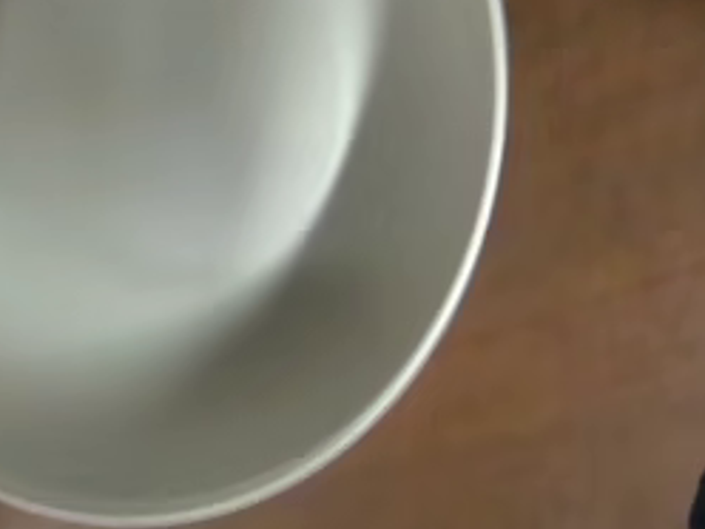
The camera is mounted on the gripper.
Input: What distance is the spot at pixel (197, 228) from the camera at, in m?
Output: 0.250 meters
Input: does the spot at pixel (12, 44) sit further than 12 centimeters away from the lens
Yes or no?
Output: yes
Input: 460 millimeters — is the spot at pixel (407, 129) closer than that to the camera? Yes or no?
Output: yes
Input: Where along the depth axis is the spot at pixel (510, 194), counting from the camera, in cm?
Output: 22.7 centimeters
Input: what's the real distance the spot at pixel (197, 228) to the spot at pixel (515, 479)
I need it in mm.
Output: 103 millimeters
